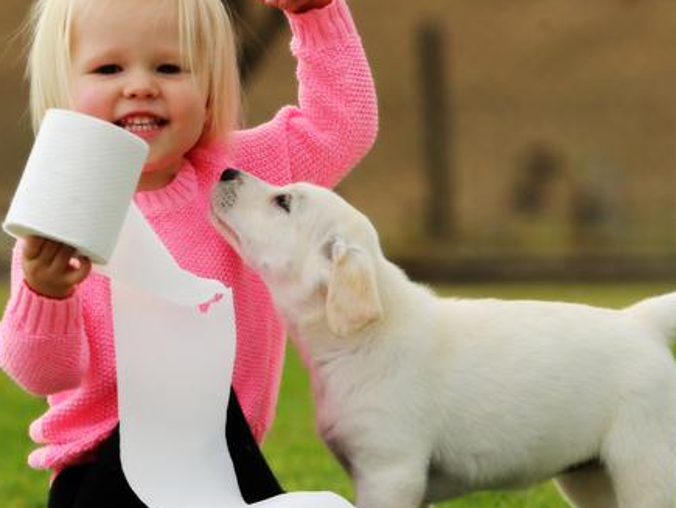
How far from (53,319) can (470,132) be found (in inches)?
1378

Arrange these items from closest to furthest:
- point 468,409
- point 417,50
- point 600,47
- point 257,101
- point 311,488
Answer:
point 468,409
point 311,488
point 417,50
point 257,101
point 600,47

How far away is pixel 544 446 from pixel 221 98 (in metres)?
1.07

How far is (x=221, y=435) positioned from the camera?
20.5 ft

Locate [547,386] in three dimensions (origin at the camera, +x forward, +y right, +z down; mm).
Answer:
(6275, 405, 255)

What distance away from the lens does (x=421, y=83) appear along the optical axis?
2646 cm

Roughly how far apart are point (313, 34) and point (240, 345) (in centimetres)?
70

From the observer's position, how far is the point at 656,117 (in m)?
30.1

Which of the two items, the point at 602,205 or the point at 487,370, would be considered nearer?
the point at 487,370

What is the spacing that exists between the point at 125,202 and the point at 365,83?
1.64 meters

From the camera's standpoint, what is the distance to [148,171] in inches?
266

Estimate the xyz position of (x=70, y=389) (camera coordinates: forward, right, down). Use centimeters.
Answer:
(642, -53, 27)

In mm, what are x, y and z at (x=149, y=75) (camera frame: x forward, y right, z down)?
(6488, -375, -357)

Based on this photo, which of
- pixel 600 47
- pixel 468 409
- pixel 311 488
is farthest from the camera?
pixel 600 47

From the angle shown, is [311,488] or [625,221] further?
[625,221]

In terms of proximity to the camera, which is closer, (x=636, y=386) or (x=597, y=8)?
(x=636, y=386)

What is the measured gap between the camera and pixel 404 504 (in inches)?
236

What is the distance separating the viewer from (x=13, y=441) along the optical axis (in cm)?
1043

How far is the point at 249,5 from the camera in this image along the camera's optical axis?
27.4m

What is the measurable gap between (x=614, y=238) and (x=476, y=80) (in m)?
25.1

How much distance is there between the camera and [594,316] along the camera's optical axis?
256 inches

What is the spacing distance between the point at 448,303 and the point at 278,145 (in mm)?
722

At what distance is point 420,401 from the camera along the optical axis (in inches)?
243
